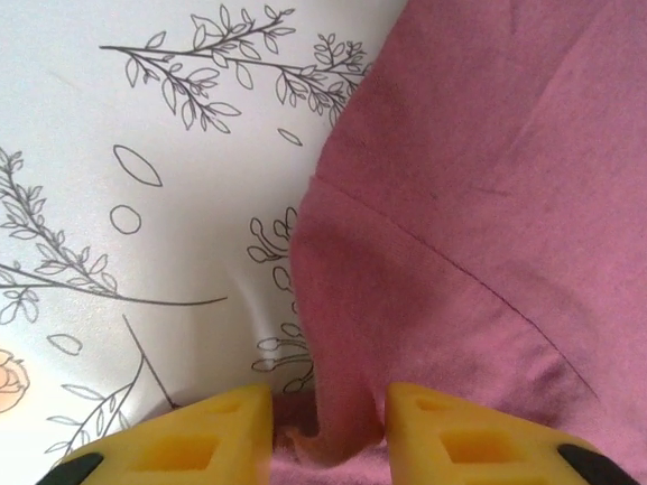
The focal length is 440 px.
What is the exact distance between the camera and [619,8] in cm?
9.9

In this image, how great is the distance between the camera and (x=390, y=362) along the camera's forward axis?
102mm

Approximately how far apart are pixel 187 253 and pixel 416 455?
0.059 m

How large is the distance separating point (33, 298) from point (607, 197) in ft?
0.440

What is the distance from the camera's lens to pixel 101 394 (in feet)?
0.317

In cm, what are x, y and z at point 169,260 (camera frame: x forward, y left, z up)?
(9.3, 3.3, -0.4)

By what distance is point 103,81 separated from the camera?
0.083m

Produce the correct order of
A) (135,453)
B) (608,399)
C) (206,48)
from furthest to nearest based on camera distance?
(608,399), (206,48), (135,453)

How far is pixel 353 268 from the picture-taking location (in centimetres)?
9.8

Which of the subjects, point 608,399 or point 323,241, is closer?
point 323,241

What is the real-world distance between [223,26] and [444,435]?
8.5cm

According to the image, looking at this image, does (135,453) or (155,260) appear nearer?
(135,453)

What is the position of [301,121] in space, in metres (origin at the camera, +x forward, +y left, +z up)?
(0.092, 0.005, 0.025)

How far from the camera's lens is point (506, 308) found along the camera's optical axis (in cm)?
10.7

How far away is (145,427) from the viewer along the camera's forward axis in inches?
2.83

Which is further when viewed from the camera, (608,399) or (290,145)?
(608,399)

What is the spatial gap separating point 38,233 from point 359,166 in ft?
0.221

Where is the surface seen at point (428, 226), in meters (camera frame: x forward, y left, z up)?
(0.100, -0.024, 0.004)

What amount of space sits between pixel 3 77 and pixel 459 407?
103 mm

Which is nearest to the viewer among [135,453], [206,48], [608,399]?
[135,453]

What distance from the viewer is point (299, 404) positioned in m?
0.106

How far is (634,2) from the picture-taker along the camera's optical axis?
10.0 cm

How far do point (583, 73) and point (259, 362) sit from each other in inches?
3.98
